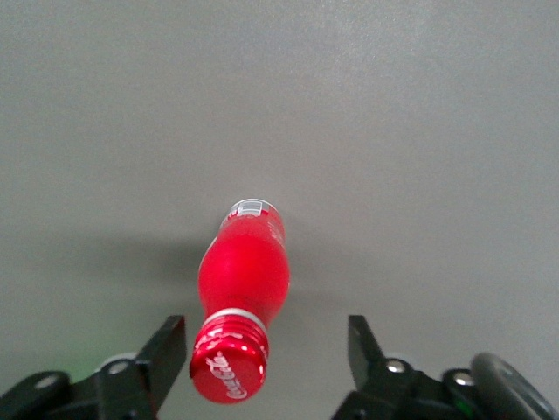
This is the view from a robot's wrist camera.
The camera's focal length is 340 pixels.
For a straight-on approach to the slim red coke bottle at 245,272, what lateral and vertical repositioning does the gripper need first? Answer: left by 0.8 cm, up by 2.5 cm
